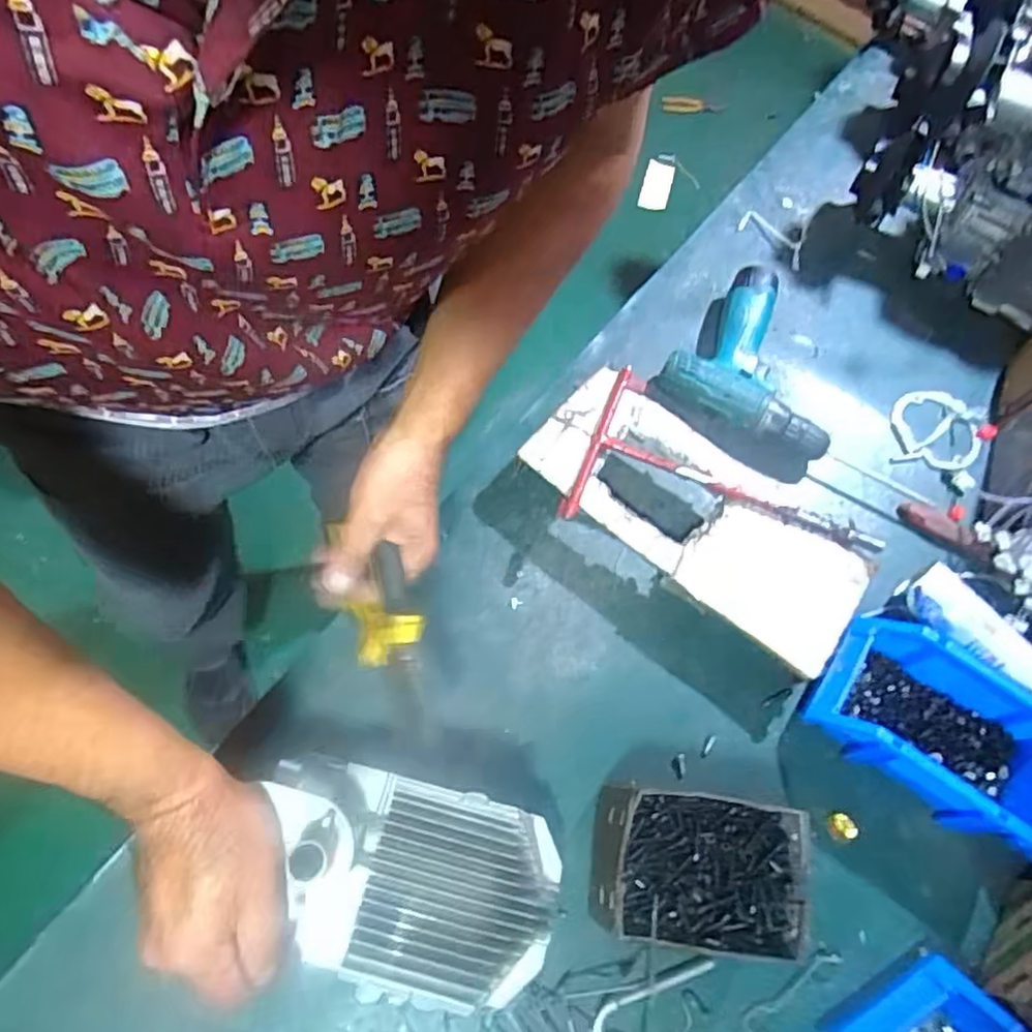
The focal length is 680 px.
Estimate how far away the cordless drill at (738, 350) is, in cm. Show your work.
Endpoints: (670, 356), (829, 446)
Real size ~ 20.1 cm
Apparent size = sqrt((829 - 670)**2 + (446 - 356)**2) = 183 px
Depth = focal length * real size / apparent size = 680 * 20.1 / 183 = 74.7 cm
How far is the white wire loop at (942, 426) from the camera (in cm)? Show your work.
Endpoints: (889, 421), (984, 421)
Real size ~ 10.6 cm
Apparent size = 984 - 889 = 95 px
Depth = focal length * real size / apparent size = 680 * 10.6 / 95 = 75.9 cm
